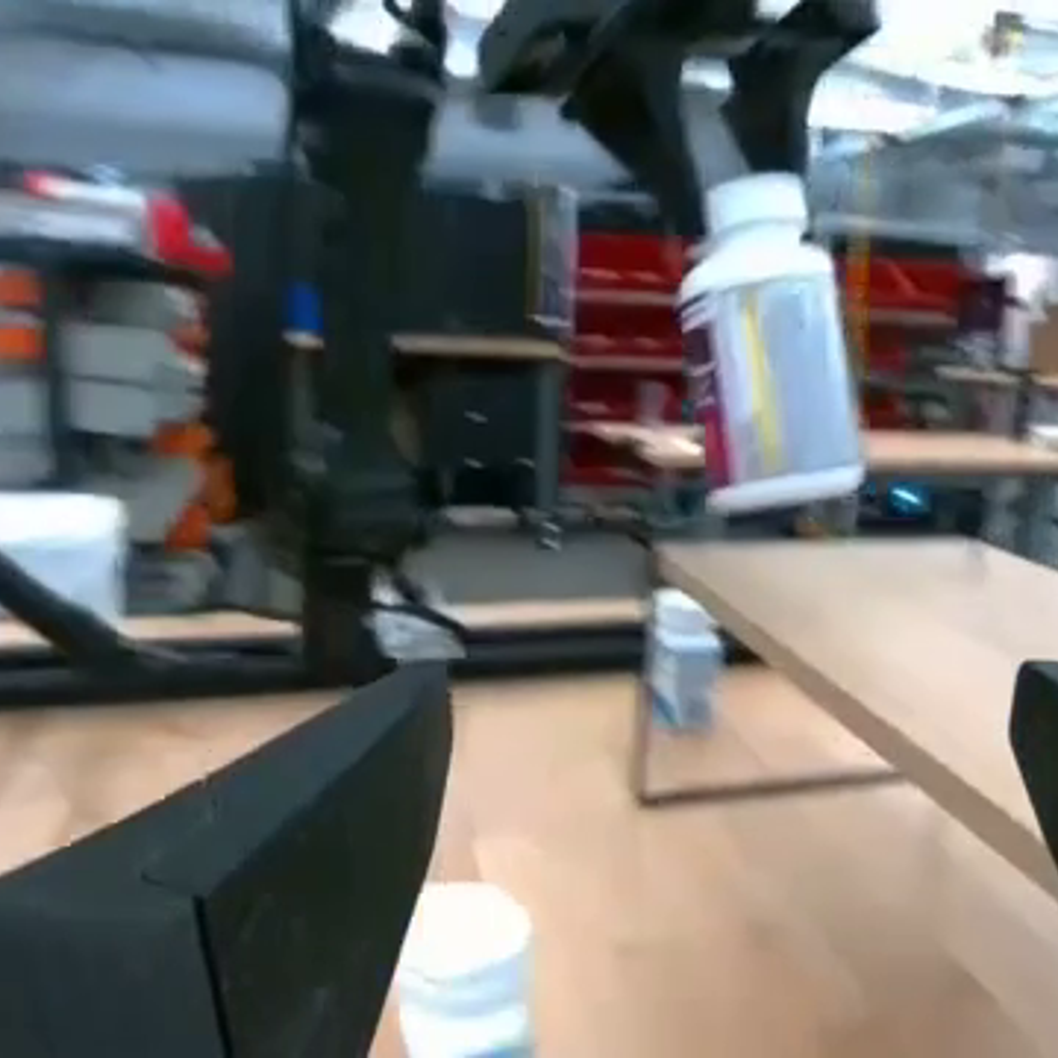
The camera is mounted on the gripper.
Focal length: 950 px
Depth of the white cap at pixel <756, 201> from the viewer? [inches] 15.0 in
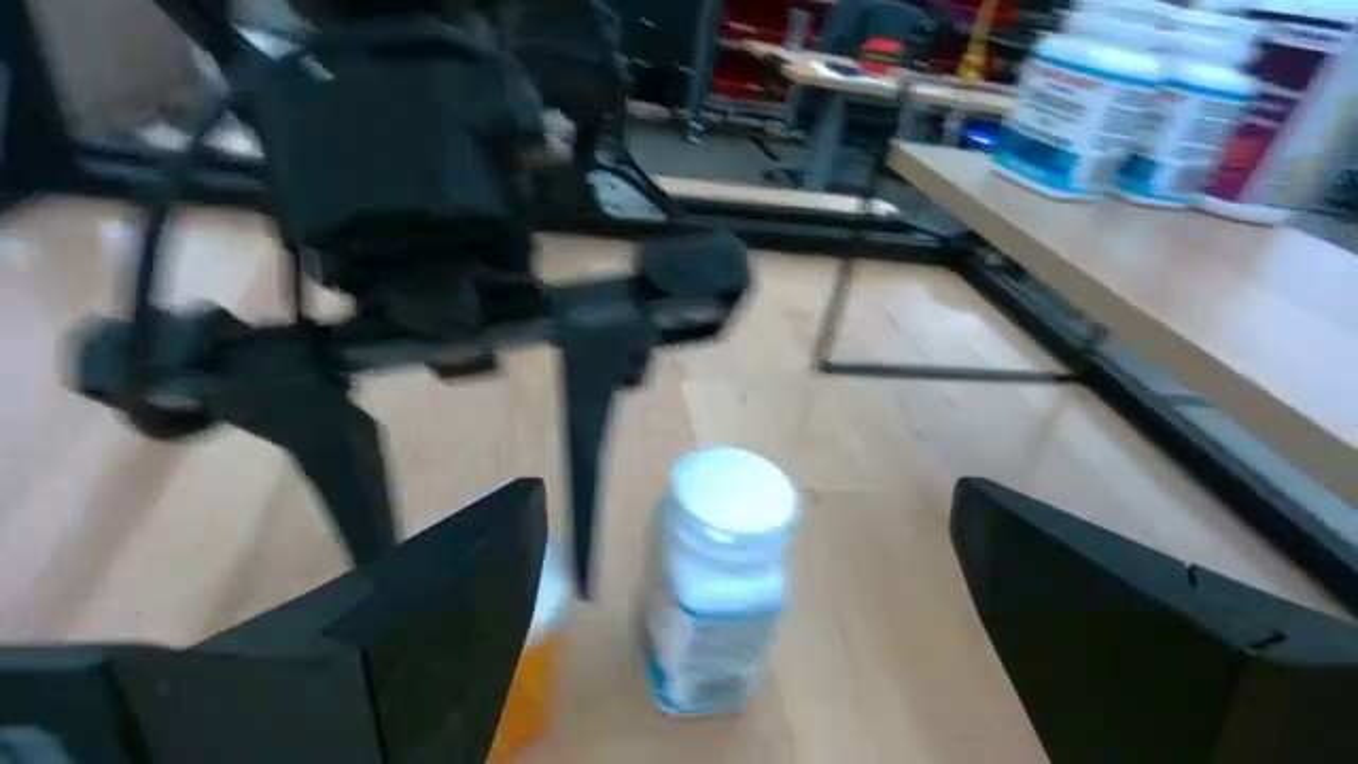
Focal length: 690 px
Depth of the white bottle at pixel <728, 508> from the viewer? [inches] 7.9 in
